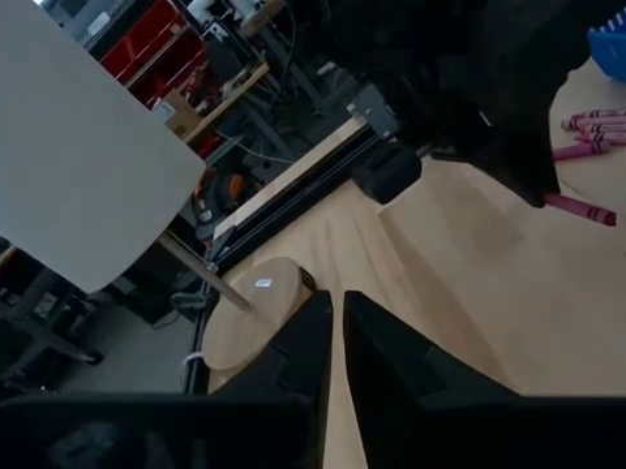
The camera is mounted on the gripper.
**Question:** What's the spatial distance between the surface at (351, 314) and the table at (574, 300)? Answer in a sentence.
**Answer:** The surface at (351, 314) and the table at (574, 300) sit about 8.7 inches from each other.

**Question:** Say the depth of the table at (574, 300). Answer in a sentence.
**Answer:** Looking through the camera, the table at (574, 300) is about 10.1 inches away.

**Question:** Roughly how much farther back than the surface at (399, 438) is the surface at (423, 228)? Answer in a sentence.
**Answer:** Depth-wise, the surface at (423, 228) exceeds the surface at (399, 438) by 13.0 inches.

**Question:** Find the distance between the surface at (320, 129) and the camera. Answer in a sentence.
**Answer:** By my estimate, the surface at (320, 129) is 112.4 inches from the camera.

